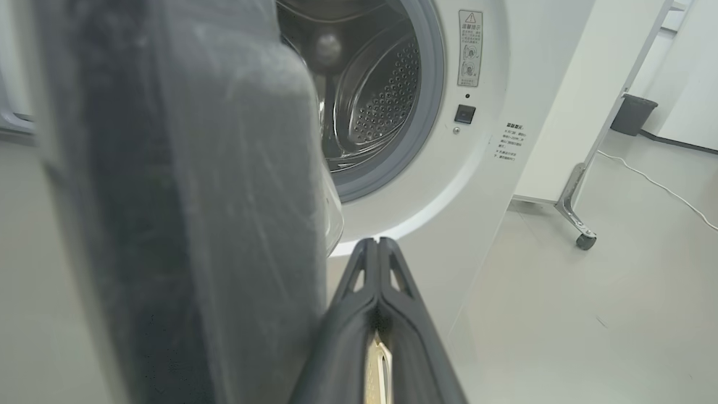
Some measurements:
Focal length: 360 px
Measure how far the surface at [453, 106] and the surface at [679, 114] are from each other. (in centimetres) Roughly is fine. Answer: 347
What's the distance between the surface at [627, 138] and the surface at [55, 297] (centimetres)? Roughly is fine. Answer: 340
Find the distance between the surface at [2, 321] and the surface at [82, 371]. (in centimetres) Roughly is fine. Answer: 20
depth of the surface at [627, 138] relative to the surface at [406, 146], how much more
(in centimetres) Roughly is fine. Answer: 221
What's the distance from my viewpoint to the surface at [82, 371] (centimetres)? Roughly is fine. Answer: 56
How far away from the viewer does the surface at [55, 297] sit (centimetres)? Roughly is fine. Answer: 67
How far back from the lens is the surface at [2, 321] (centimetres)? Roughly is fine. Answer: 61
Is the surface at [679, 114] or the surface at [453, 106] the nearer one? Answer: surface at [453, 106]
